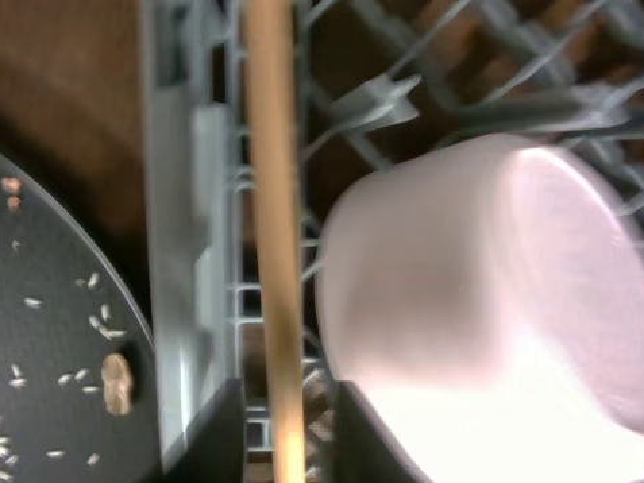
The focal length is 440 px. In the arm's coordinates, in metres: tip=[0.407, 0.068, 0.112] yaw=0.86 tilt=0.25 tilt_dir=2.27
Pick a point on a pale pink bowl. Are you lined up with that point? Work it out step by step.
Pale pink bowl: pixel (494, 321)
Where the gripper would land: (277, 333)
Gap right in the picture ≈ 0.049 m
Gap up in the picture ≈ 0.015 m
Picture right, in the arm's axes = (cos(yaw), sin(yaw)) = (cos(0.86), sin(0.86)) = (0.652, 0.758)
Picture up, in the arm's axes = (-sin(yaw), cos(yaw)) = (-0.758, 0.652)
Move = gap right * picture right + gap up * picture up = 0.049 * (0.652, 0.758) + 0.015 * (-0.758, 0.652) = (0.021, 0.047) m
Target = tip + move = (0.407, 0.068) + (0.021, 0.047) = (0.428, 0.115) m
Length of the move = sqrt(0.021^2 + 0.047^2) = 0.051 m
Lined up (within 0.02 m)? 0.051 >= 0.02, so no
